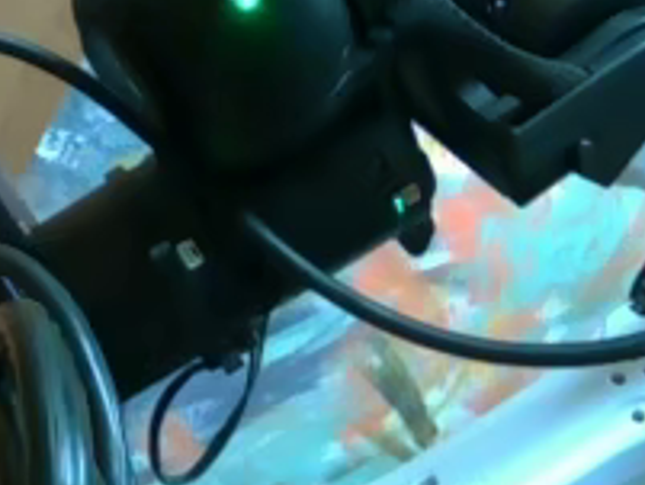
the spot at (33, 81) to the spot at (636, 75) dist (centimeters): 66.8
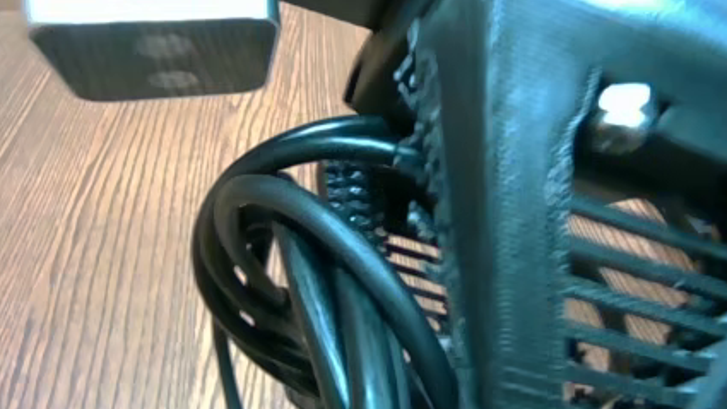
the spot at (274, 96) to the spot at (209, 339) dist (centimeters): 28.8
